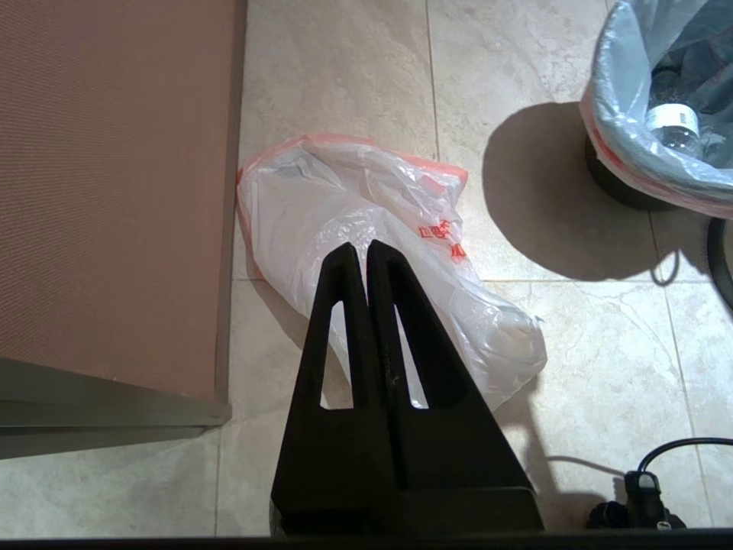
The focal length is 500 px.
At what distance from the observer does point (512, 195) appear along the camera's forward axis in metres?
0.77

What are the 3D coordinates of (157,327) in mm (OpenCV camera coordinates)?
(-171, 43, 393)

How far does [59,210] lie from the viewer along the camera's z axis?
255mm

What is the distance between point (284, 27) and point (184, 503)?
73.6 centimetres

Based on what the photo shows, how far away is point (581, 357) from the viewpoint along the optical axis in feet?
2.30

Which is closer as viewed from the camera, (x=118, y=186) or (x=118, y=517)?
(x=118, y=186)

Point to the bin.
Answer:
(619, 187)

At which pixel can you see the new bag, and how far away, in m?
[363,207], 0.637 m

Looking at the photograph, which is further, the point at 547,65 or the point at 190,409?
the point at 547,65

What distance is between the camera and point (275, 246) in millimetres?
590

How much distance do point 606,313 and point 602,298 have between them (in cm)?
2.2

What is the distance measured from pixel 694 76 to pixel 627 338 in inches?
13.44

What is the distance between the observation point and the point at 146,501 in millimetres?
589

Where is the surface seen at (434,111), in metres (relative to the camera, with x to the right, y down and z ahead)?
(0.104, -0.257, 0.804)

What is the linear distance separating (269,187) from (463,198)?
0.29 metres

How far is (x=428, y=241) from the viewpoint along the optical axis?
655 millimetres

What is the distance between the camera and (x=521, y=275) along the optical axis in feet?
2.40

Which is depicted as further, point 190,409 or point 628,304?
point 628,304

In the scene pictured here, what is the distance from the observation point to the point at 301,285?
0.57m
